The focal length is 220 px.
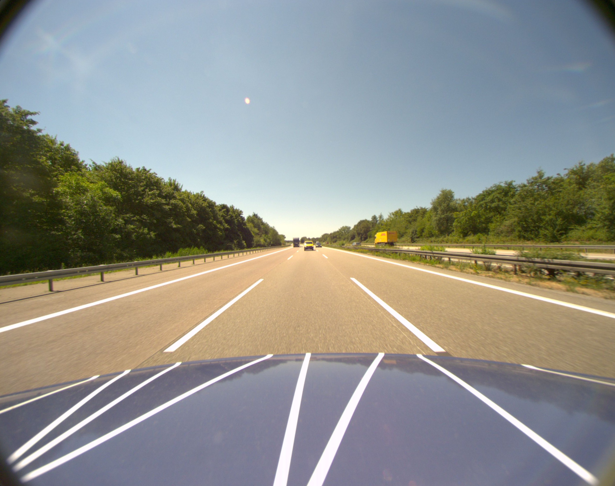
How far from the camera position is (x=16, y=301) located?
7.11 metres

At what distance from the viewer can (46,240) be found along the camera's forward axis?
14248mm

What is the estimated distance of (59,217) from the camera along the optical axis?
15.1 metres

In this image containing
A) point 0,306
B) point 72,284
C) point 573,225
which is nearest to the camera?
point 0,306

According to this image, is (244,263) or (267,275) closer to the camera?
(267,275)

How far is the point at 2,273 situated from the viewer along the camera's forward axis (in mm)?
12621

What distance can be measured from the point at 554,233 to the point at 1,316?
1748 inches

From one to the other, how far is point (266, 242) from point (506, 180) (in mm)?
64376

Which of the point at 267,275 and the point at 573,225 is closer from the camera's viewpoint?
the point at 267,275

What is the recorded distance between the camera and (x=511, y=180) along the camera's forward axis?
38.0m

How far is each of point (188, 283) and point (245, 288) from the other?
3298 millimetres

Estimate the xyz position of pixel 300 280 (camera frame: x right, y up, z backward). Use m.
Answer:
(-0.35, -1.53, -9.31)

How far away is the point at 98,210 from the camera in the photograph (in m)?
17.6

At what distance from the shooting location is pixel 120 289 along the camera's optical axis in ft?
28.7

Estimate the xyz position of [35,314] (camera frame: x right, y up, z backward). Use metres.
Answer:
(-7.18, -1.80, -5.67)

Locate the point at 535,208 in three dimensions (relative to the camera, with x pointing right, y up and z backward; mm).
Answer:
(30946, 5060, -29491)

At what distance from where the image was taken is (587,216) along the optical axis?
2593 centimetres

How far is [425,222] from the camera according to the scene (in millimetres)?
58471

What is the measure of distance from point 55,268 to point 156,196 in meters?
13.3

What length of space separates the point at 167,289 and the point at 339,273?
24.9 feet

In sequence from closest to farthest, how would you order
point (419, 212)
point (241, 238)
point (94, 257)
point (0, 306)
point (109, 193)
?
point (0, 306) < point (94, 257) < point (109, 193) < point (241, 238) < point (419, 212)

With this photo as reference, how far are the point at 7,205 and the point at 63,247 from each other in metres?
3.66

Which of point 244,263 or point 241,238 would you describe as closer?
point 244,263
